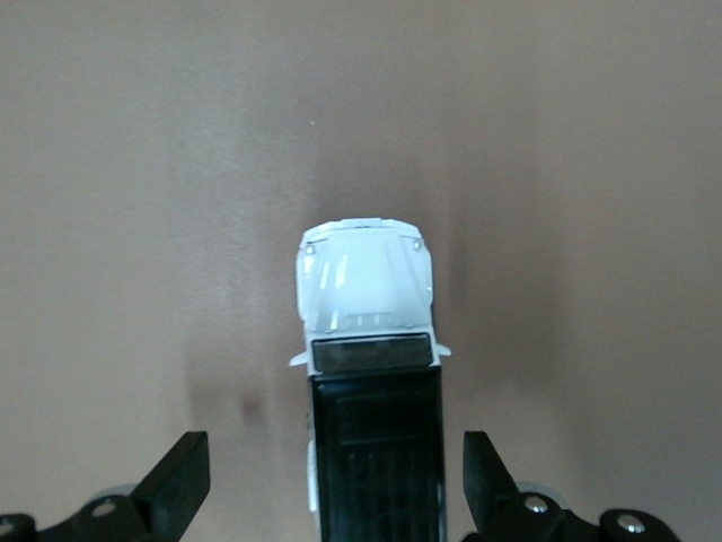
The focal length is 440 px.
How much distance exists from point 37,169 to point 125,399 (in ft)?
0.33

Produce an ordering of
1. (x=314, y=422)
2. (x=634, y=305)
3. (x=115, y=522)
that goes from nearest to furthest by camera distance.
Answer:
1. (x=115, y=522)
2. (x=314, y=422)
3. (x=634, y=305)

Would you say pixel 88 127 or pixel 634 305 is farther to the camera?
pixel 634 305

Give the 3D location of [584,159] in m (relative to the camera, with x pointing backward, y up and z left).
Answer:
(-0.193, 0.052, -0.098)

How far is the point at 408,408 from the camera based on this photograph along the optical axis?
14.0cm

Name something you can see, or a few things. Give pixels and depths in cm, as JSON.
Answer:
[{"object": "white jeep toy", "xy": [370, 395], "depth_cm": 14.0}]

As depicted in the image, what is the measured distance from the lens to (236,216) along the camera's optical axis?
183 mm

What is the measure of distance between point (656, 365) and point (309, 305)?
0.16 metres

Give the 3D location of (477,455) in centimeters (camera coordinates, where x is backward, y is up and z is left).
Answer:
(-13.1, -5.4, -3.4)

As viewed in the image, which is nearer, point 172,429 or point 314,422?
point 314,422

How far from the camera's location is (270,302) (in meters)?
0.18

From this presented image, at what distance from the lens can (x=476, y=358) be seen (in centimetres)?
19.3

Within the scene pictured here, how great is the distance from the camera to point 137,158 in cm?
17.9

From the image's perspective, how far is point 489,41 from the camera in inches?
7.38

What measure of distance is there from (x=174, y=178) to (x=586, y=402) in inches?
8.07

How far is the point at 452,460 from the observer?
0.19 metres

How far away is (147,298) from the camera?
18.1 cm

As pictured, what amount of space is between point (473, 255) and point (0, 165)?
198mm
